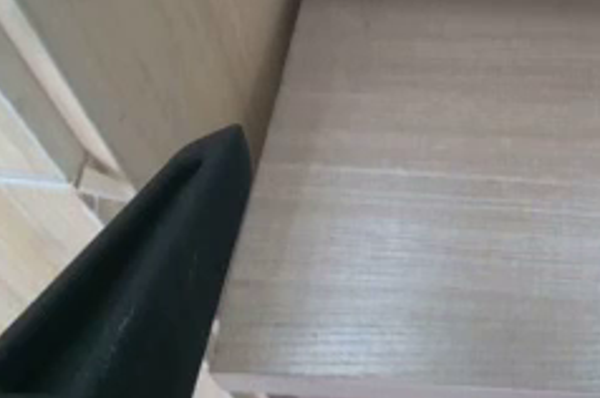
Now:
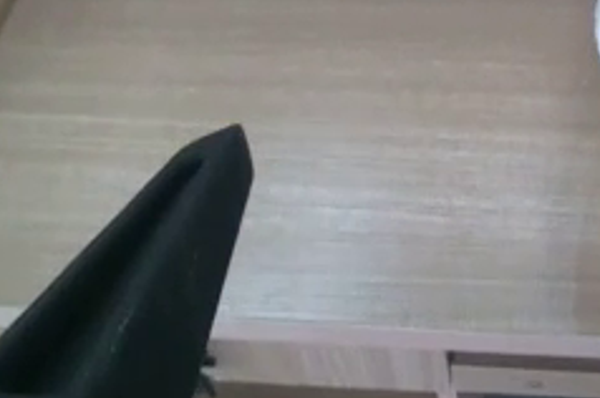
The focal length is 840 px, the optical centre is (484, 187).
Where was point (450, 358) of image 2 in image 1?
out of view
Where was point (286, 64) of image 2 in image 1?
[595, 116]
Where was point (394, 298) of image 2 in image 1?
out of view
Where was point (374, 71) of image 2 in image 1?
out of view
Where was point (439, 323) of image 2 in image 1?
out of view
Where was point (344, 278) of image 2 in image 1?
out of view
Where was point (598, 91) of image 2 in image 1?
out of view
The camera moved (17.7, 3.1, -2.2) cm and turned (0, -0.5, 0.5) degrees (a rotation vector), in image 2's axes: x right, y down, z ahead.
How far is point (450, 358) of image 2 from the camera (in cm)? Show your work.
Match in image 1: out of view, so can't triangulate
Depth: about 46.0 cm
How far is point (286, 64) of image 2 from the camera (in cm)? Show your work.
Match in image 1: (595, 116)
Lens distortion: small
With the camera's turn undone = (595, 116) rotated by (0, 0.5, -0.5) degrees = (602, 115)
Parallax in x = 602 - 286 = 316 px
Pixels from centre = 602 - 484 = 118 px
Depth = (focal length * move right - pixels from centre * move ahead) / parallax = (840 * 17.7 - 118 * (-2.2)) / 316 = (14868 - (-259.6)) / 316 = 15127.6 / 316 = 47.9 cm
